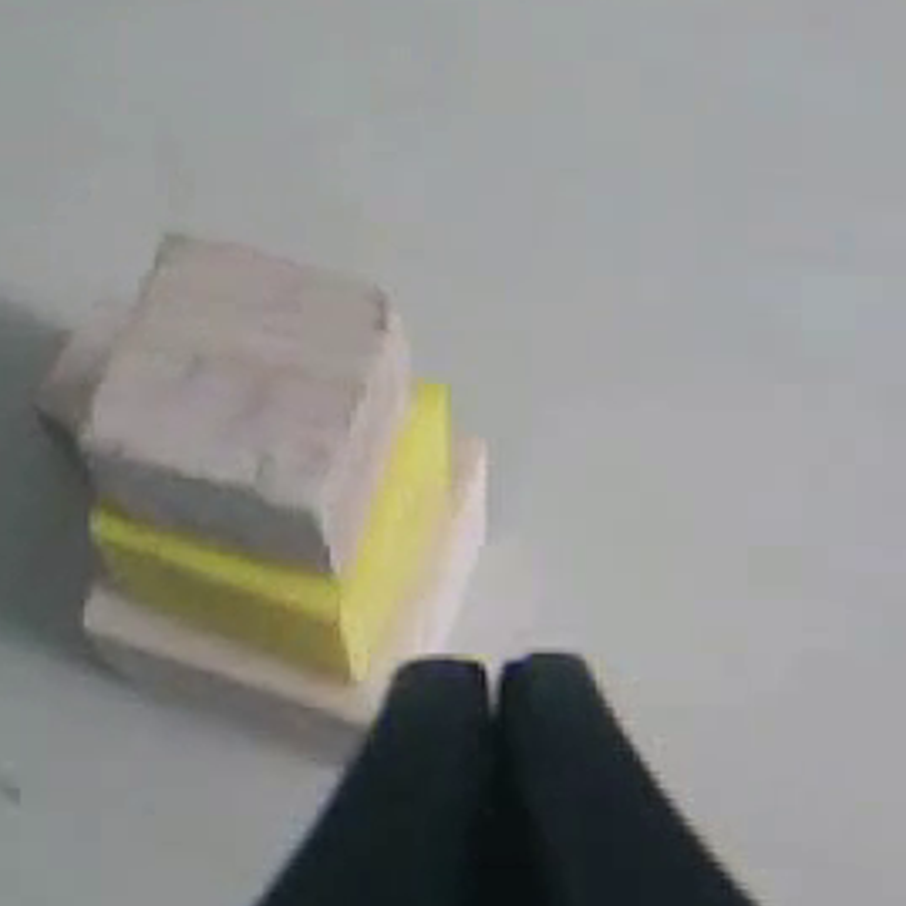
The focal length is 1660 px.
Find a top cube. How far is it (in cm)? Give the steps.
Position in the image: (250, 399)
Edge pixels: (203, 538), (295, 263)
Apparent span = sqrt((295 - 203)**2 + (538 - 263)**2) = 290 px
True span ~ 6.0 cm
Depth = focal length * true span / apparent span = 1660 * 6.0 / 290 = 34.3 cm
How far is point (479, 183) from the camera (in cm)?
56.0
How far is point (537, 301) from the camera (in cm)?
54.0
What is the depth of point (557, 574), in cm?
50.0
